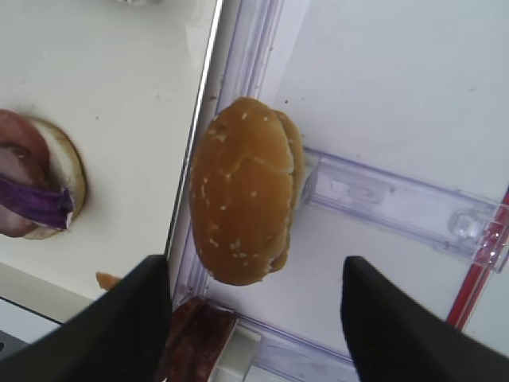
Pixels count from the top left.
Is the pale bottom bun @ x=66, y=170 on the gripper's right or left side?

Should be left.

